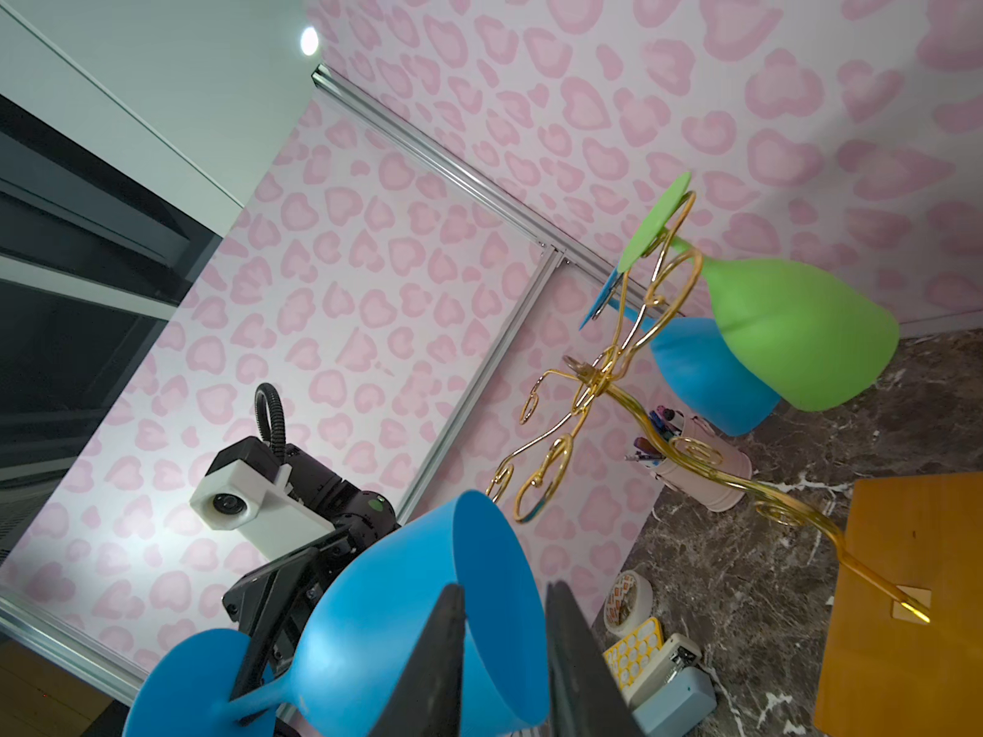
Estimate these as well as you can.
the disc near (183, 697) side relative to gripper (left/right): left
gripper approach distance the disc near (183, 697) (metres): 0.044
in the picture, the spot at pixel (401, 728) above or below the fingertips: below
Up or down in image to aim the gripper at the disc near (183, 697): down
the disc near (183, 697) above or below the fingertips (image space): below
